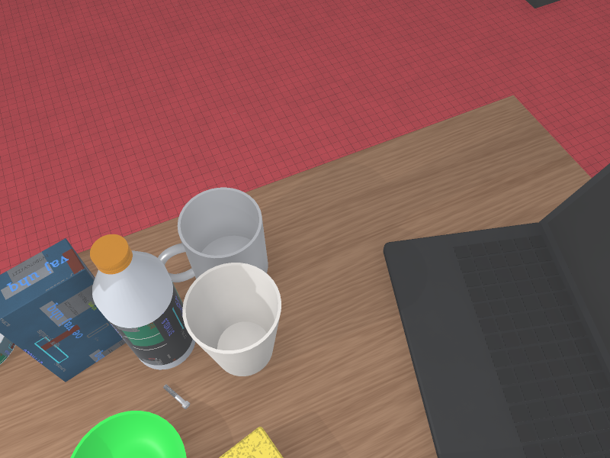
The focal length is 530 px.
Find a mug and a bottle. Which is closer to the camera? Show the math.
Mug: pixel (219, 233), depth ≈ 64.9 cm
Bottle: pixel (140, 302), depth ≈ 45.3 cm
Depths: 45.3 < 64.9
Answer: bottle
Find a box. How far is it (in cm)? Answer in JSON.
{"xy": [56, 312], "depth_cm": 47.4}
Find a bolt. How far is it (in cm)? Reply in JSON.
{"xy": [177, 397], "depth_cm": 55.2}
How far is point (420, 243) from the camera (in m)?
0.643
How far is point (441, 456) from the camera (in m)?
0.516
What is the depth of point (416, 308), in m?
0.599
